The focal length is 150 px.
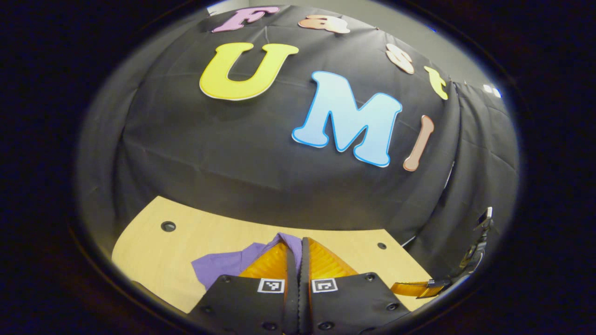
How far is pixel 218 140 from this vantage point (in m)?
0.463

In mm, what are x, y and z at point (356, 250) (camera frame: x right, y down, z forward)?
(252, 390, 508)

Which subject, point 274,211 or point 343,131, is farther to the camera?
point 274,211

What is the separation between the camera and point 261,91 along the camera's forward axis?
444 mm

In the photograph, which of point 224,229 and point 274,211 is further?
point 274,211

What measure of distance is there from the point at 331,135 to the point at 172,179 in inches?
26.81

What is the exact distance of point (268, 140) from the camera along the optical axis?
1.571 feet

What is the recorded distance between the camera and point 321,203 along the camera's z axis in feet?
1.863

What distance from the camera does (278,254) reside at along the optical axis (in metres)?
0.096

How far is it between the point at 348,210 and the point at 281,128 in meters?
0.469

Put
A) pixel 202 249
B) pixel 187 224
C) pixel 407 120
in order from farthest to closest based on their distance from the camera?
pixel 407 120
pixel 187 224
pixel 202 249

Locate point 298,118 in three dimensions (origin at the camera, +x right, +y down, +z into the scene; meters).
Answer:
(0.004, -0.193, 0.472)

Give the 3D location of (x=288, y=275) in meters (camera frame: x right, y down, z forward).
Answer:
(-0.005, 0.071, 0.067)

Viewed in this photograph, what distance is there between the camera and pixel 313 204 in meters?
0.565

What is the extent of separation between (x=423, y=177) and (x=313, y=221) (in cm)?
67.9

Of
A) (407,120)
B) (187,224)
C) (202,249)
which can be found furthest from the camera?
(407,120)

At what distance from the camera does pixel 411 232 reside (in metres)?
0.739

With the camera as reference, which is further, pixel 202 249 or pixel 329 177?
pixel 329 177

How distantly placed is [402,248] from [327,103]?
0.869 metres

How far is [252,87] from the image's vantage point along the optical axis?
439 millimetres

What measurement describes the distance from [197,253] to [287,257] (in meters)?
0.412

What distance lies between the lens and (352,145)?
0.493 m

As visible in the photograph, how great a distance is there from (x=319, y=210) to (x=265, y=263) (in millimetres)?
524
